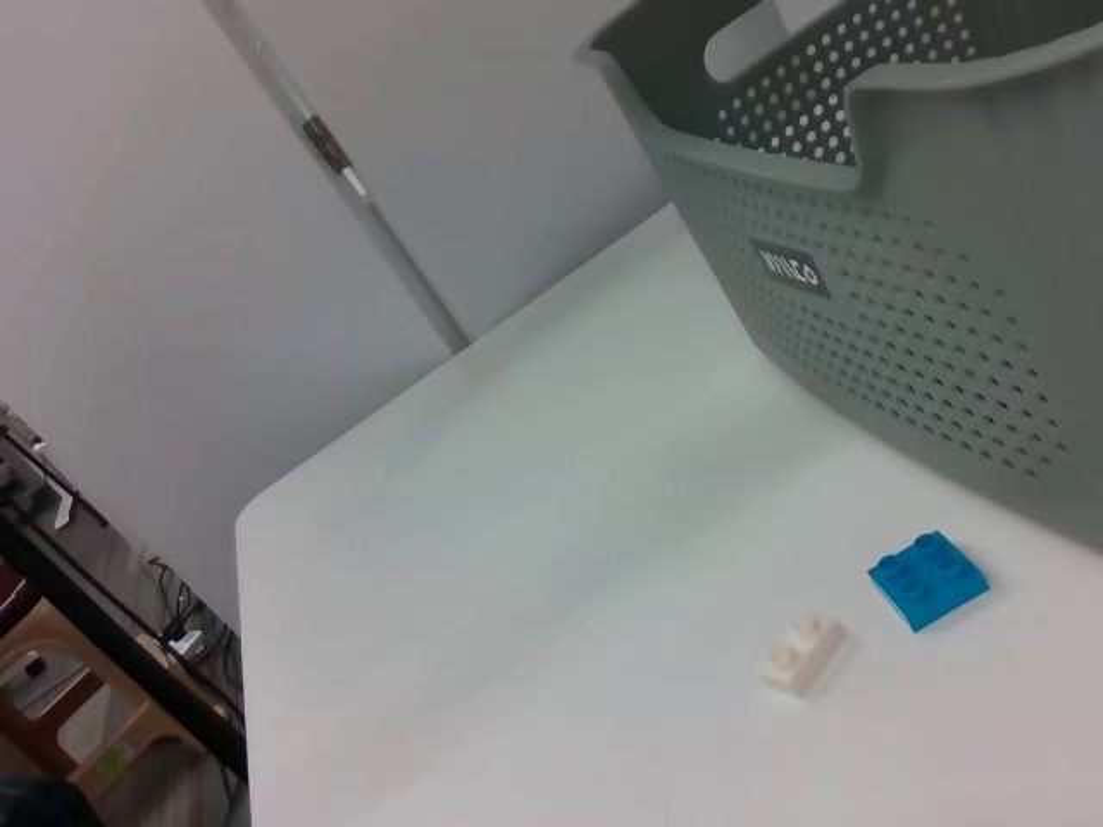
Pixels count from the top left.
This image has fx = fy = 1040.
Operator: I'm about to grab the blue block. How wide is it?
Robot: 3.1 cm.
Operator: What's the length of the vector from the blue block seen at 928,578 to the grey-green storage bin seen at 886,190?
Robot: 15.3 cm.
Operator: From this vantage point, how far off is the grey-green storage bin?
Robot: 30.3 cm.
